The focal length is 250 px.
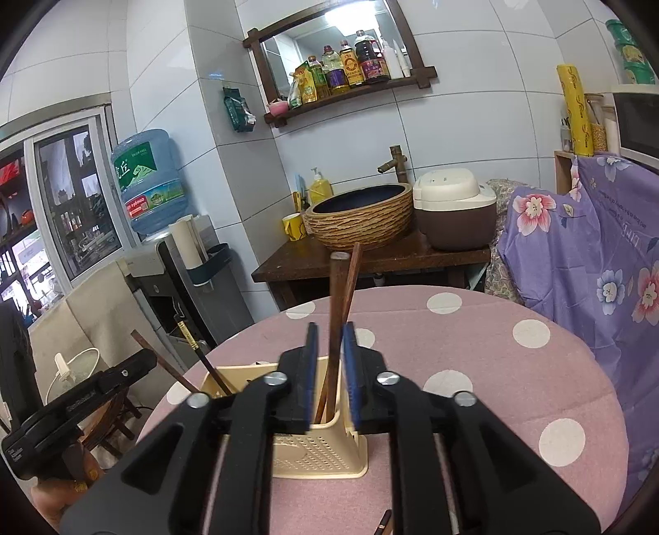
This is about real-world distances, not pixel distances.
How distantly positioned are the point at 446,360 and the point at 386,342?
112 mm

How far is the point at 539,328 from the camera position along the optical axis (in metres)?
0.303

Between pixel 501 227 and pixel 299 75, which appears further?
pixel 299 75

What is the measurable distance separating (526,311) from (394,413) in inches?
17.30

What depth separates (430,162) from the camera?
3.051 feet

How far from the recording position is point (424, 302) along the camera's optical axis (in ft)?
1.569

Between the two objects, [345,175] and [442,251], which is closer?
[442,251]

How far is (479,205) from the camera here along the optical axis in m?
0.518

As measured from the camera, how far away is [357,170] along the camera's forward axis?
104.8 centimetres

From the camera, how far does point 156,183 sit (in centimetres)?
71.0

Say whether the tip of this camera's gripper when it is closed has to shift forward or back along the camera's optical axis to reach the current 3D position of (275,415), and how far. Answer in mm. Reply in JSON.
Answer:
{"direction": "back", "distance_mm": 65}

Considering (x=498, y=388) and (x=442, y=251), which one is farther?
(x=442, y=251)

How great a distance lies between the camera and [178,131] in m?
0.769

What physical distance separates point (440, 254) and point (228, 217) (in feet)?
2.415

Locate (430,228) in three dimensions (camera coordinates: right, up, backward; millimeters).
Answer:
(259, 98, -613)

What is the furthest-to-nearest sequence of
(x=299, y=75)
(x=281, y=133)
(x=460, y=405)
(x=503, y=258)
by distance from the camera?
(x=281, y=133), (x=299, y=75), (x=503, y=258), (x=460, y=405)

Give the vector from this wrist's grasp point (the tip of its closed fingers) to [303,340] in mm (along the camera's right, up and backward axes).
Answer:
(-54, -109, -353)

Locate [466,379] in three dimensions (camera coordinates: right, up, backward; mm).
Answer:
(190, -159, -292)

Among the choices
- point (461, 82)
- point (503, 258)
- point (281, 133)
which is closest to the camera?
point (503, 258)

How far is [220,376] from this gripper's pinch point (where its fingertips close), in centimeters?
17.4

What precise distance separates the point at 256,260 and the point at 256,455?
0.937 m

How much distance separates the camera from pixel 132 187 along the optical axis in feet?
2.180

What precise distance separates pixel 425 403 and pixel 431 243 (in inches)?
25.63

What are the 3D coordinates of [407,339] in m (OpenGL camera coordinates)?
(0.131, -0.124, -0.405)

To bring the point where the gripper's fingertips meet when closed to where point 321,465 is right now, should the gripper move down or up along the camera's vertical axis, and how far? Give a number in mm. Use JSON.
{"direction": "down", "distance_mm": 169}

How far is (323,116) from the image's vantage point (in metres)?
0.971

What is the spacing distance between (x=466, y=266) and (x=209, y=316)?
90.7 cm
